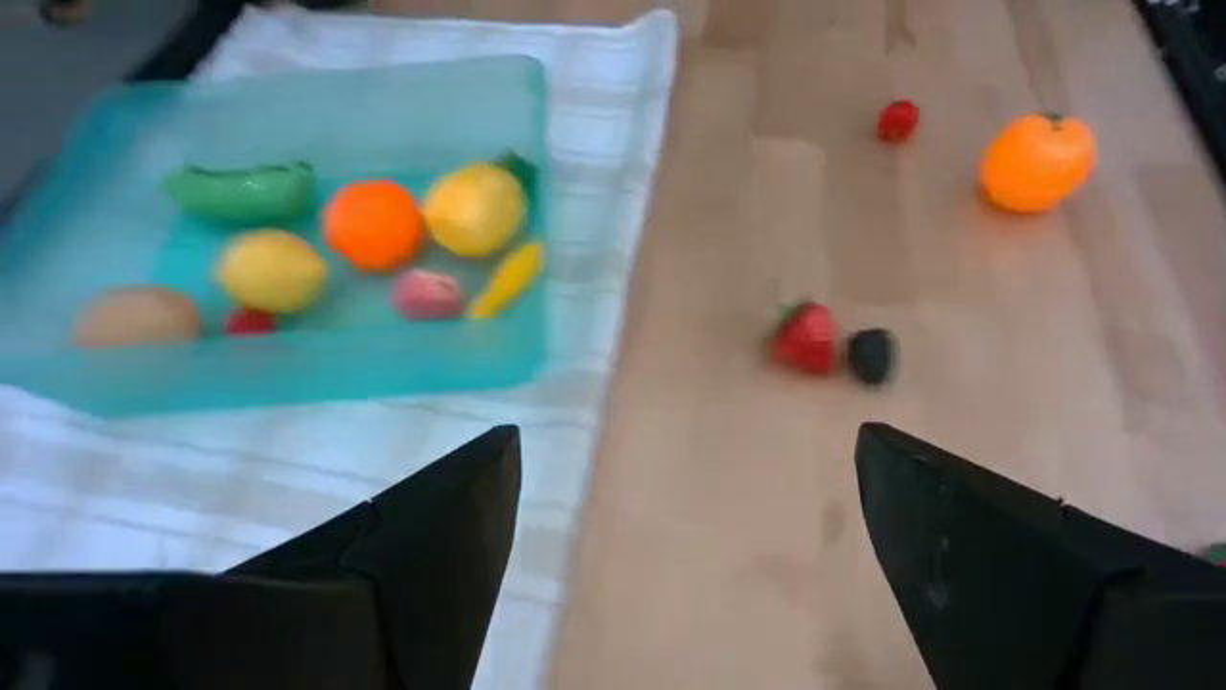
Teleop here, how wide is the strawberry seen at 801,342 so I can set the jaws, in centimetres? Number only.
3.0
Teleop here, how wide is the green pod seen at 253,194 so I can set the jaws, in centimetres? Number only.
3.0
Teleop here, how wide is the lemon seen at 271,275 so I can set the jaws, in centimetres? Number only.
5.1
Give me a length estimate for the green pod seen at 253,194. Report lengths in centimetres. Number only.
8.2
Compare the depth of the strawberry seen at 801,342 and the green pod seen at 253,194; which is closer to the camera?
strawberry
